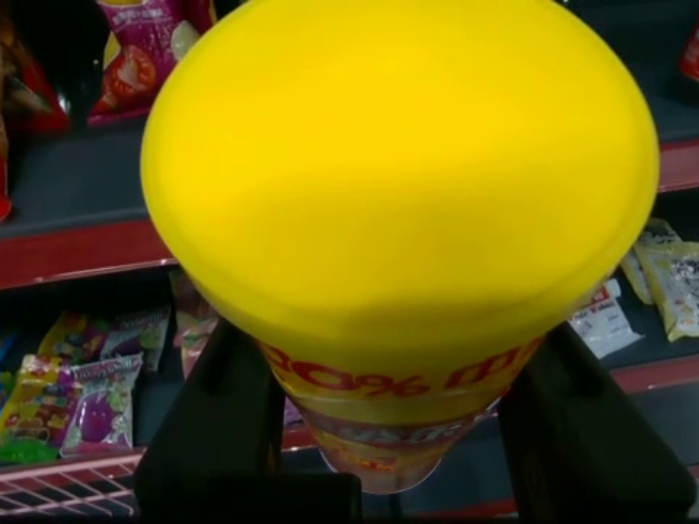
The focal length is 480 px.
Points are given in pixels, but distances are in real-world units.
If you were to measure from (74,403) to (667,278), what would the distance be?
0.97 meters

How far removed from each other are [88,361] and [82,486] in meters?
0.19

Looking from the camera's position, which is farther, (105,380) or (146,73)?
(105,380)

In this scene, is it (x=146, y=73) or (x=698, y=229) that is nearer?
(x=146, y=73)

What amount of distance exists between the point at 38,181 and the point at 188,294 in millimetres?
428

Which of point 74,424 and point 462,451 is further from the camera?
point 462,451

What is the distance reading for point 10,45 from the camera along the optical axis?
48.1 centimetres

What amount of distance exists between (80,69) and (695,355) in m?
0.93

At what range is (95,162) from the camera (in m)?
0.44

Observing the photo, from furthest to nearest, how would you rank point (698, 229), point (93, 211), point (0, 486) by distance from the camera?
point (698, 229)
point (0, 486)
point (93, 211)

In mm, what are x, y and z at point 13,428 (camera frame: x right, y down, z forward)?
(-499, 249, 690)

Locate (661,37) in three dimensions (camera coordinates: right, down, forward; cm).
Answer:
(35.2, -25.3, 53.3)

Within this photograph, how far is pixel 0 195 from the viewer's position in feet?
1.30

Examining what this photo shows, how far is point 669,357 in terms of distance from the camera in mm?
715

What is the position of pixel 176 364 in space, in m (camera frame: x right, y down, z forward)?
(-0.279, 0.168, 0.759)

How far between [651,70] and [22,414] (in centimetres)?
93.2

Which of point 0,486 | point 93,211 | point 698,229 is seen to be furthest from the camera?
point 698,229

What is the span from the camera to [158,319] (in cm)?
81.3

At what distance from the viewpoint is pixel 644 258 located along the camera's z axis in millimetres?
809

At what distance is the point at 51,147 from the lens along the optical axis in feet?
1.55

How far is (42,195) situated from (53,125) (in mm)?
140

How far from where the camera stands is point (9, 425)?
69.3 cm

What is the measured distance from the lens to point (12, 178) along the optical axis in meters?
0.43
